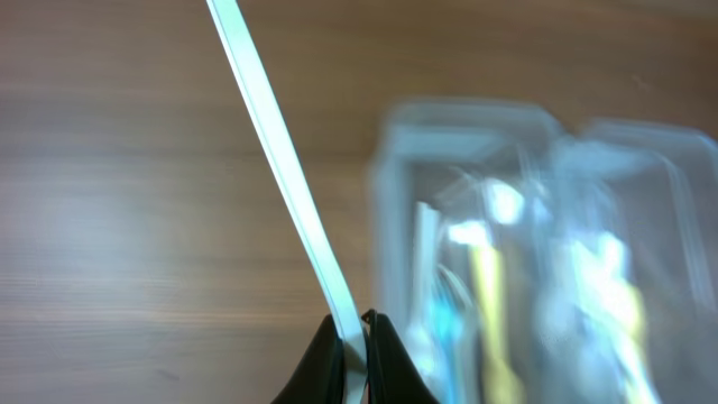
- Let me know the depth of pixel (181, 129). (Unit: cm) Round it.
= 31
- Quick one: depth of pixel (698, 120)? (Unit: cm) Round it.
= 43
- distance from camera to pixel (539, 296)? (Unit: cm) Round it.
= 34
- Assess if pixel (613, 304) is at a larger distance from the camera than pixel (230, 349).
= yes
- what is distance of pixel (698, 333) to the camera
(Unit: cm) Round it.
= 37
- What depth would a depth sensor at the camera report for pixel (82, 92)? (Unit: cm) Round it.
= 30
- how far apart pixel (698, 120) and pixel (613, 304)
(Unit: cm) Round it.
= 27
